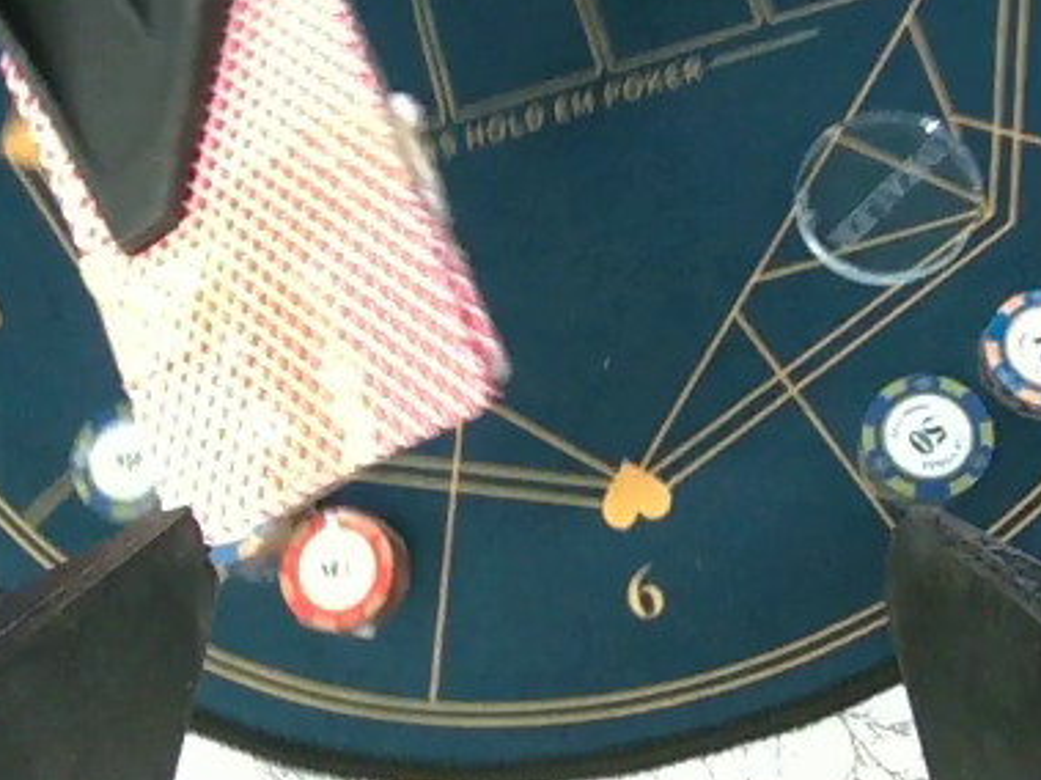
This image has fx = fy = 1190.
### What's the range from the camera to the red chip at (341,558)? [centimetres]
Roughly 40.0 centimetres

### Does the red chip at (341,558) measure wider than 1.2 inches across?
Yes

